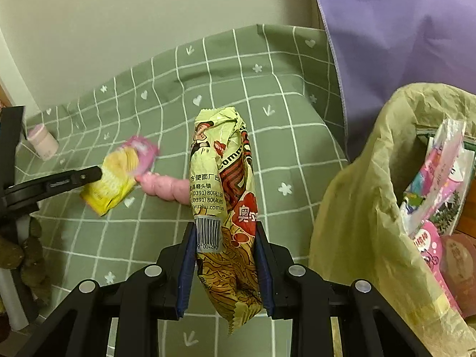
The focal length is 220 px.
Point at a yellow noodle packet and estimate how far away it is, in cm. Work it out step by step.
Location: (223, 190)
Edge pixels: (196, 223), (257, 217)
Apparent size = sqrt((257 - 196)**2 + (223 - 217)**2) = 61 px
True size ~ 3.2 cm
Depth = focal length * true size / apparent size = 220 * 3.2 / 61 = 11.5 cm
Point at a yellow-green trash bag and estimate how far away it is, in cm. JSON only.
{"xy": [360, 219], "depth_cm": 12.3}
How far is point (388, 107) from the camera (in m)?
0.125
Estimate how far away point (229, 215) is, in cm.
10.8
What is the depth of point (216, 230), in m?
0.112
